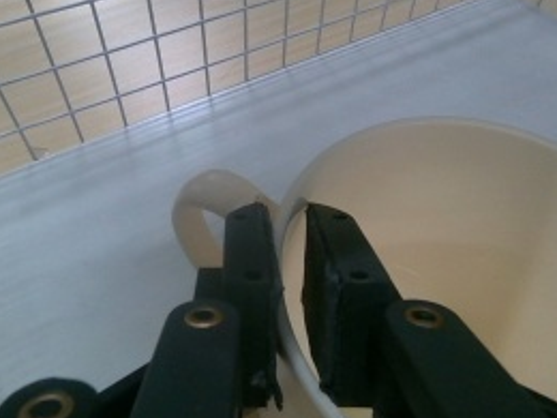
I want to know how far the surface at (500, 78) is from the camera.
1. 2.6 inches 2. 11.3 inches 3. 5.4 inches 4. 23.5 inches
2
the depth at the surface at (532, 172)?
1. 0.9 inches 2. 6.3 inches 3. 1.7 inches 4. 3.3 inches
2
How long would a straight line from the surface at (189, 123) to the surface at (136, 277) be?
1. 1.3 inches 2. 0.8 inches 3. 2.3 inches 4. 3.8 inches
4
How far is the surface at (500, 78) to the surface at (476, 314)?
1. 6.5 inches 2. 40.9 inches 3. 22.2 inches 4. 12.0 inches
1
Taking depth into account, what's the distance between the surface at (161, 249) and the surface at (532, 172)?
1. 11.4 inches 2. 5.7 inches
2
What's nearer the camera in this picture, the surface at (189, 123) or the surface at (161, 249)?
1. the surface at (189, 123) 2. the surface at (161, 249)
2
